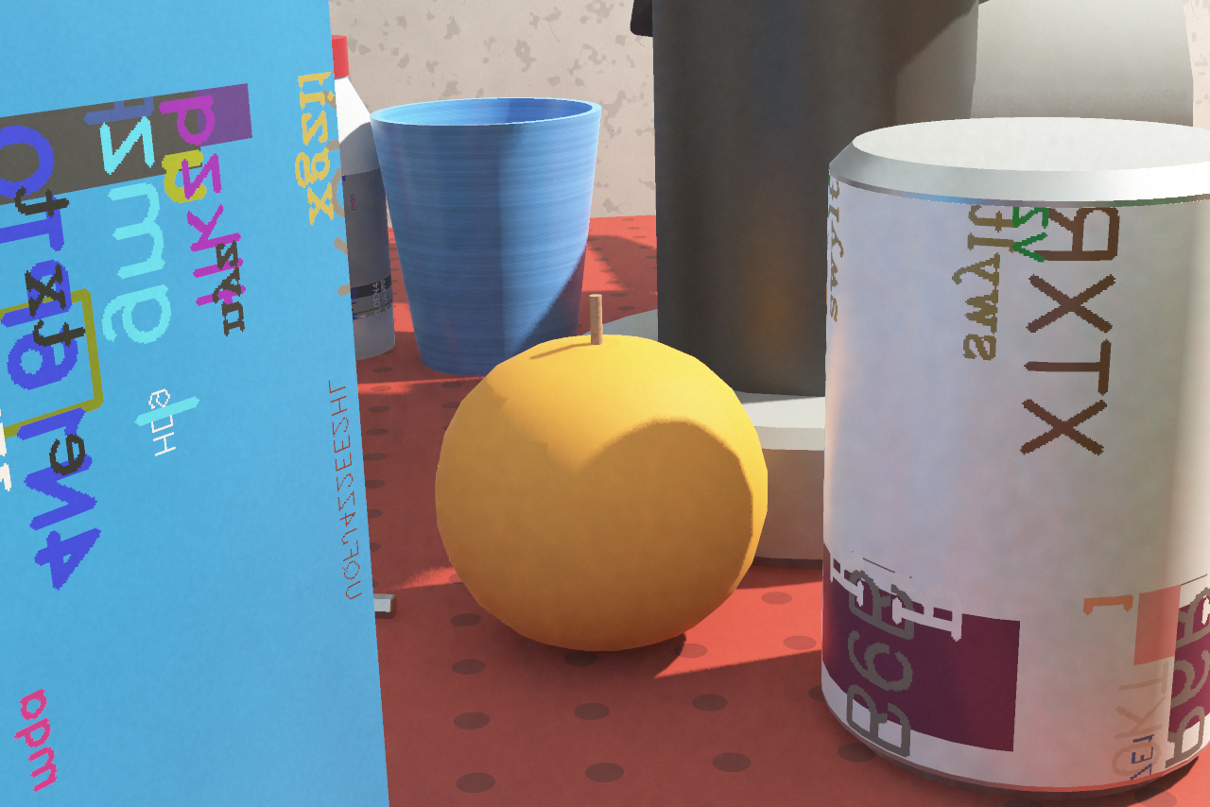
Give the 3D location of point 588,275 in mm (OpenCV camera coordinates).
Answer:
(-7, -55, 691)

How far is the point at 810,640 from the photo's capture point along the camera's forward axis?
34.2 centimetres

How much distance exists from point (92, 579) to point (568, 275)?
380mm

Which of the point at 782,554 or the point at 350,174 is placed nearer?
the point at 782,554

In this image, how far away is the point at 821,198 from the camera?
378 millimetres

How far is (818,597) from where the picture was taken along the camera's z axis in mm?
363

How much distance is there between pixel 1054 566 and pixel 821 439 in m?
0.110

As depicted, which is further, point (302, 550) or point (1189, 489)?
point (1189, 489)

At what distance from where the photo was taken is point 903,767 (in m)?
0.289

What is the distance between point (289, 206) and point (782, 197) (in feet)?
0.687

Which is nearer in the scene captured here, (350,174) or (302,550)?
(302,550)

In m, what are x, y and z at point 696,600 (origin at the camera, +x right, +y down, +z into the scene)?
(0.018, 0.039, 0.320)

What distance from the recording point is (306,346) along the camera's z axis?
0.637ft

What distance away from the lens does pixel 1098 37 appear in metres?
0.402

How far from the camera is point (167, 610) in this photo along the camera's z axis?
0.595ft

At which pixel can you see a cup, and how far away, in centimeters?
[489, 221], 52.1 centimeters

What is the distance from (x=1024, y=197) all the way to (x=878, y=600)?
0.251 ft

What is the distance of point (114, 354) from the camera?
0.170 meters
